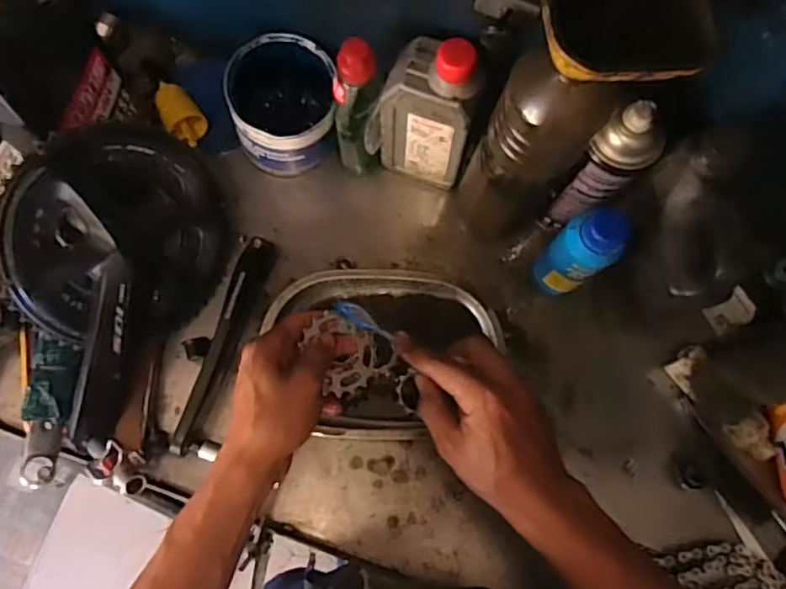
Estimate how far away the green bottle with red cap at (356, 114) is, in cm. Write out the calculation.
Edge pixels: (357, 36), (357, 174)
Physical size ≈ 12.7 cm
Apparent size = 174 - 36 = 138 px
Focal length ≈ 600 px
Depth = focal length · physical size / apparent size = 600 · 12.7 / 138 = 55.2 cm
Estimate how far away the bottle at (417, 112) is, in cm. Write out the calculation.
Edge pixels: (458, 37), (417, 179)
Physical size ≈ 13.2 cm
Apparent size = √((458 - 417)² + (179 - 37)²) = 148 px
Depth = focal length · physical size / apparent size = 600 · 13.2 / 148 = 53.5 cm
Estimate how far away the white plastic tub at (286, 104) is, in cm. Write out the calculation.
Edge pixels: (280, 32), (280, 176)
Physical size ≈ 14.4 cm
Apparent size = 176 - 32 = 144 px
Depth = focal length · physical size / apparent size = 600 · 14.4 / 144 = 60.0 cm
